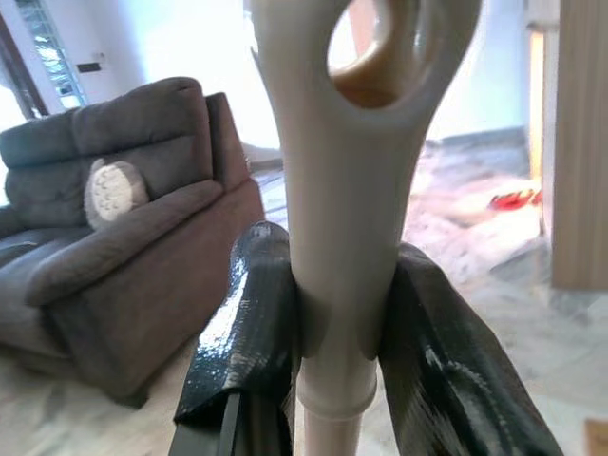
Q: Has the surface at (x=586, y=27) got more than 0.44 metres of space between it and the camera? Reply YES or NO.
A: YES.
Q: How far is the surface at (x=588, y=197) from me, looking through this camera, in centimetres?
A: 110.3
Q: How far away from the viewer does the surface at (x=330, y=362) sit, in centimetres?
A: 8.6
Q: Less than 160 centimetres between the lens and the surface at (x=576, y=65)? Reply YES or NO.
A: YES.
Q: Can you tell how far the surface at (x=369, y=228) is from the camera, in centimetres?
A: 6.5
